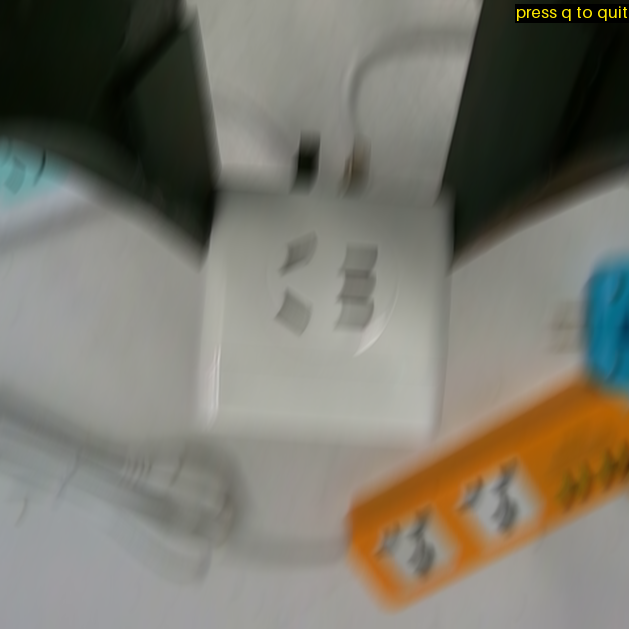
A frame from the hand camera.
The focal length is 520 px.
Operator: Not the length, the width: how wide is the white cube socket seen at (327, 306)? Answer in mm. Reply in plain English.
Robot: 57mm or so.
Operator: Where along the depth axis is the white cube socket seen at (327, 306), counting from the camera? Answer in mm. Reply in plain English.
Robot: It's about 117mm away.
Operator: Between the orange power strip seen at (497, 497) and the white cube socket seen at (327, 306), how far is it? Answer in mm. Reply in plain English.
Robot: The distance is about 195mm.
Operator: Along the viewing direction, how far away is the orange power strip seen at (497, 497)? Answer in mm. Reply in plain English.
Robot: 259mm from the camera.
